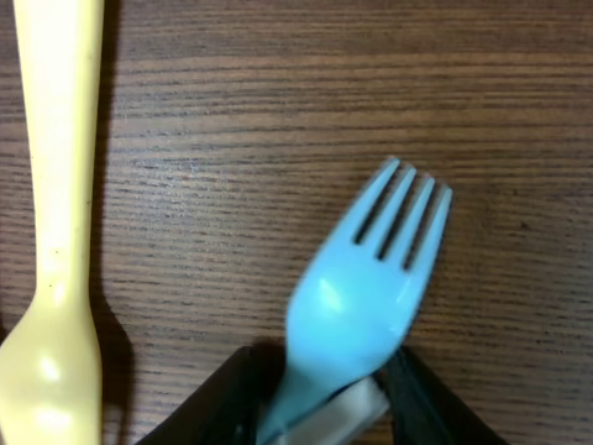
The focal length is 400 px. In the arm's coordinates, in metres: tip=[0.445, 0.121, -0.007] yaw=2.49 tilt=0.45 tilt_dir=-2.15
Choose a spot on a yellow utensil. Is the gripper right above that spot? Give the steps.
Yellow utensil: at (57, 186)
Where the gripper would land: (324, 365)
Gap right in the picture ≈ -0.065 m
Gap up in the picture ≈ 0.042 m
Picture right, in the arm's axes = (cos(yaw), sin(yaw)) = (cos(2.49), sin(2.49)) = (-0.795, 0.606)
Picture up, in the arm's axes = (-sin(yaw), cos(yaw)) = (-0.606, -0.795)
Move = gap right · picture right + gap up · picture up = -0.065 · (-0.795, 0.606) + 0.042 · (-0.606, -0.795) = (0.026, -0.073) m
Target = tip + move = (0.445, 0.121) + (0.026, -0.073) = (0.471, 0.048) m
Length of the move = √(0.026² + (-0.073)²) = 0.077 m
Lined up (within 0.02 m)? 0.077 ≥ 0.02, so no
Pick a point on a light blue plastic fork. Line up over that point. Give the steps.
Light blue plastic fork: at (366, 278)
Where the gripper would land: (324, 365)
Gap right in the picture ≈ 0.010 m
Gap up in the picture ≈ 0.021 m
Picture right, in the arm's axes = (cos(yaw), sin(yaw)) = (cos(2.49), sin(2.49)) = (-0.795, 0.606)
Picture up, in the arm's axes = (-sin(yaw), cos(yaw)) = (-0.606, -0.795)
Move = gap right · picture right + gap up · picture up = 0.010 · (-0.795, 0.606) + 0.021 · (-0.606, -0.795) = (-0.021, -0.011) m
Target = tip + move = (0.445, 0.121) + (-0.021, -0.011) = (0.424, 0.110) m
Length of the move = √((-0.021)² + (-0.011)²) = 0.024 m
Already lined up (within 0.02 m)? 0.024 ≥ 0.02, so no
